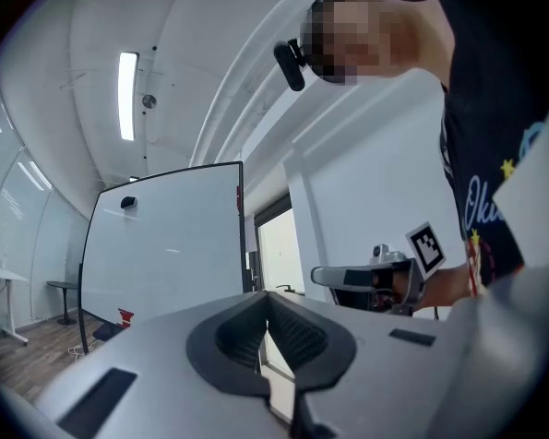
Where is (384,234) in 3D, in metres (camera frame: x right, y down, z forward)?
(0.413, 0.055, 0.450)

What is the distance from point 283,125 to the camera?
2.774ft

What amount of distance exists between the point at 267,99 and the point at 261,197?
0.775 metres

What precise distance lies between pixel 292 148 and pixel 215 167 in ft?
1.583

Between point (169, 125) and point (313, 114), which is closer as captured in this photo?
point (313, 114)

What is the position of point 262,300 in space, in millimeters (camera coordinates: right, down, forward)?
(-8, 60, 94)

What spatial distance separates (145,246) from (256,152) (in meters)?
0.975

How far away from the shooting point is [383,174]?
0.473 metres

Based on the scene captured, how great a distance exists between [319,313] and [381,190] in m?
0.594

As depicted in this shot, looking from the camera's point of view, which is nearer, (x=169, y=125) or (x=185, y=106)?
(x=185, y=106)

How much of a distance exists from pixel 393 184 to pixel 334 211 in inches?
10.63

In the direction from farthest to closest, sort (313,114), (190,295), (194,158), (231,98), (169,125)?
(169,125), (194,158), (313,114), (231,98), (190,295)

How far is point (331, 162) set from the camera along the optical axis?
652mm

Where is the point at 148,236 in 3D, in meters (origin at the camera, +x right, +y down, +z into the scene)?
(-0.642, 0.084, 0.551)

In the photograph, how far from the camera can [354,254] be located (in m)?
0.517

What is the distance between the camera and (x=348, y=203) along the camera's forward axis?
57.0 cm

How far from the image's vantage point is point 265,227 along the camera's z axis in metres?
1.471

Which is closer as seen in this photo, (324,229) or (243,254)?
(243,254)

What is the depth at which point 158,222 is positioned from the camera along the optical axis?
582 millimetres

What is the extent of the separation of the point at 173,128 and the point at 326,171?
94.86 inches

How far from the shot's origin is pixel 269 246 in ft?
4.577

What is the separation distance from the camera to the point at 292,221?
117.9 centimetres

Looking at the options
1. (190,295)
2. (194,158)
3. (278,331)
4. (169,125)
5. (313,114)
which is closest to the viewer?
(278,331)
